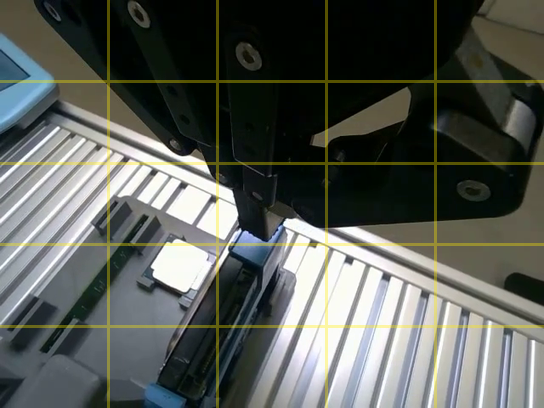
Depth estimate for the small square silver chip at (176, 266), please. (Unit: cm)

30.7 cm.

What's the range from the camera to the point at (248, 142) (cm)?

8.9 cm.

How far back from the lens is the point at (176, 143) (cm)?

11.9 cm.

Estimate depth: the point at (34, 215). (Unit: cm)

34.4 cm.

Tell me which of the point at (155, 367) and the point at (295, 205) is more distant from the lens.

The point at (155, 367).

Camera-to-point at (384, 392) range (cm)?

28.5 cm.

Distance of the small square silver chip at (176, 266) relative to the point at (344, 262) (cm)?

16.6 cm.

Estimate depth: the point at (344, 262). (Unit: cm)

34.6 cm.

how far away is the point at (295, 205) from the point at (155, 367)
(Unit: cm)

23.2 cm.

